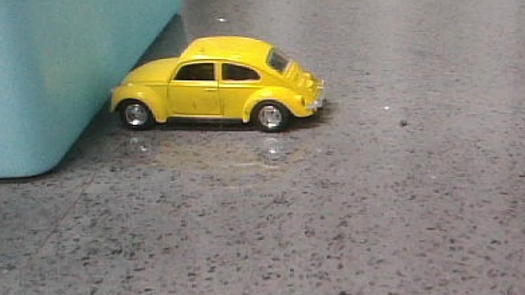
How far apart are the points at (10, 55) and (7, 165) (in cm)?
5.0
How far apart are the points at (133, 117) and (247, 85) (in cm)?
6.0
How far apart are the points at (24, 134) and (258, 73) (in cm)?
10.7
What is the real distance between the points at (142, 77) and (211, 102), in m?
0.038
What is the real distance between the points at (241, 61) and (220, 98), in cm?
2.1
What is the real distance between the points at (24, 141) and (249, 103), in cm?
10.0
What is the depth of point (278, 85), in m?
0.329
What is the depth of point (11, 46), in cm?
26.0
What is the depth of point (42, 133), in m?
0.283
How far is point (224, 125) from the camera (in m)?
0.331
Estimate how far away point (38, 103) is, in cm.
27.6
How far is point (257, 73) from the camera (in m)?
0.326
